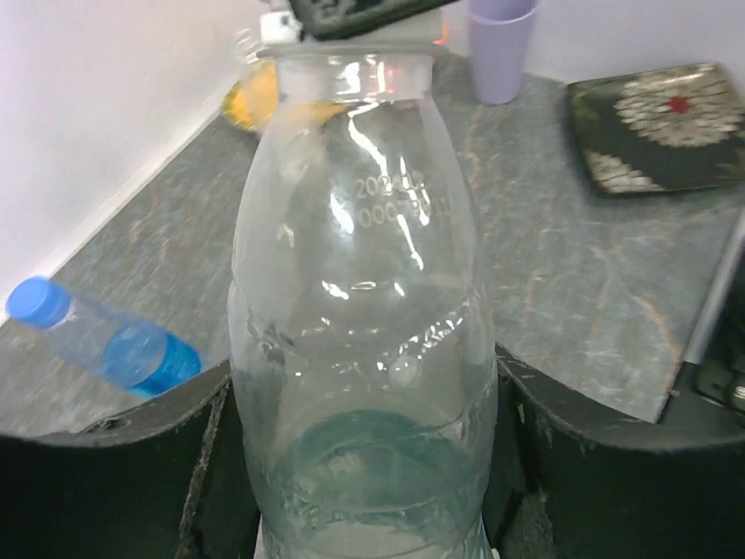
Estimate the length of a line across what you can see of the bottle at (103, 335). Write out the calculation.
True size ≈ 5.0 cm
Opposite edges: (87, 368), (116, 310)
Apparent size = sqrt((116 - 87)^2 + (368 - 310)^2) = 65 px
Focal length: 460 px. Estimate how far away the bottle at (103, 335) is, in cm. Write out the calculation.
Distance = focal length * true size / apparent size = 460 * 5.0 / 65 = 35.4 cm
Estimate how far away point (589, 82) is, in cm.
58.6
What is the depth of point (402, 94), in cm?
7.8
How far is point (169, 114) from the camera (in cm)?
69.0
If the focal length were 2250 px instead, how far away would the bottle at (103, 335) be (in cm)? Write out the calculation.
Distance = focal length * true size / apparent size = 2250 * 5.0 / 65 = 173.1 cm
